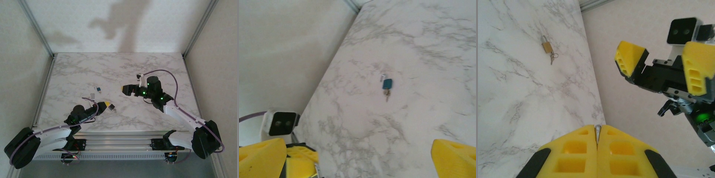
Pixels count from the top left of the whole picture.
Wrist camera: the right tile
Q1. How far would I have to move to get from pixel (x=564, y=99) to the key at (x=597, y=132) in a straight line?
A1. About 310 millimetres.

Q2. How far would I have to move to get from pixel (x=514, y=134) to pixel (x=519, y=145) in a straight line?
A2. About 19 millimetres.

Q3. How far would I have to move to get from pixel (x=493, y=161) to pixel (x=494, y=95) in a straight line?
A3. About 84 millimetres.

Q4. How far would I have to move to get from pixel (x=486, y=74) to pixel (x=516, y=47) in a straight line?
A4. About 86 millimetres.

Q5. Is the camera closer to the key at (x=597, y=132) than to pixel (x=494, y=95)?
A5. Yes.

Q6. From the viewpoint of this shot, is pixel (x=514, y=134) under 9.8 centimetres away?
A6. No.

